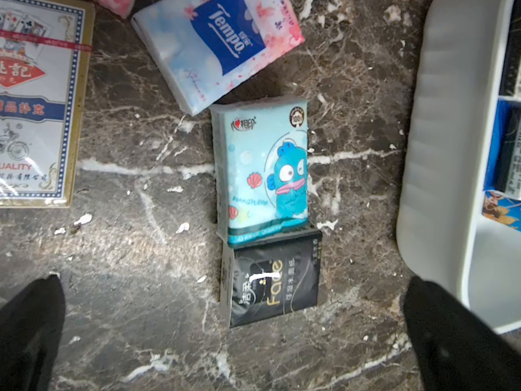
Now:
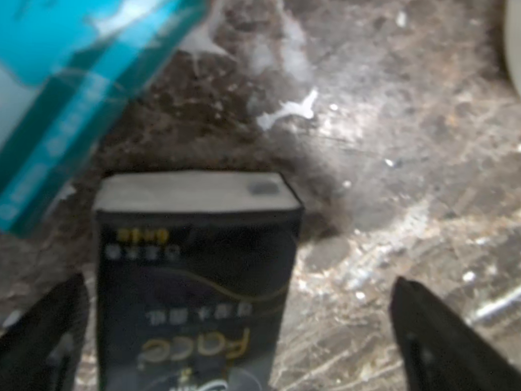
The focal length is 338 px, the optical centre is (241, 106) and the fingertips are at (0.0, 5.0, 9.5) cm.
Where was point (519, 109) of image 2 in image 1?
[397, 255]
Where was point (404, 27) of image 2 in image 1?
[368, 207]
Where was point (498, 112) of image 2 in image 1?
[389, 253]
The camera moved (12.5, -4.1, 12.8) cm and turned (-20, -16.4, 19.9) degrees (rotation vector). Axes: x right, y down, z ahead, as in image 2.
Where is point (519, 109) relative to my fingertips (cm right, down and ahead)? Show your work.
In image 1: (397, 255)
Lens distortion: small, but non-square pixels can throw off triangulation
Depth by eye ≈ 11.2 cm
Right of the camera = (x − centre x) × depth ÷ focal length = (519 − 241) × 11.2 ÷ 338 = 9.2 cm
Down from the camera = (y − centre y) × depth ÷ focal length = (109 − 106) × 11.2 ÷ 338 = 0.1 cm
From the fingertips = (right, down, depth) − fingertips = (9.2, 0.1, 11.2) − (0.0, 5.0, 9.5) = (9.2, -4.9, 1.7) cm
Is that point where the fingertips would close? no
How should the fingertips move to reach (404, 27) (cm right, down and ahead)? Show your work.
In image 1: (368, 207)
Lens distortion: small
Corrected for the turn = (368, 207) rotated by (20, 16.4, -19.9) degrees = (501, 19)
Shift in x = 501 − 404 = 97 px
Pixels from centre = 501 − 241 = 260 px
Depth = (focal length × move right − pixels from centre × move ahead) ÷ shift = (338 × 12.5 − 260 × 12.8) ÷ 97 = (4225 − 3328) ÷ 97 = 897 ÷ 97 = 9.2 cm
Right of the camera = (x − centre x) × depth ÷ focal length = (404 − 241) × 9.2 ÷ 338 = 4.4 cm
Down from the camera = (y − centre y) × depth ÷ focal length = (27 − 106) × 9.2 ÷ 338 = -2.2 cm
From the fingertips = (right, down, depth) − fingertips = (4.4, -2.2, 9.2) − (0.0, 5.0, 9.5) = (4.4, -7.2, -0.3) cm
Is that point where the fingertips would close? no
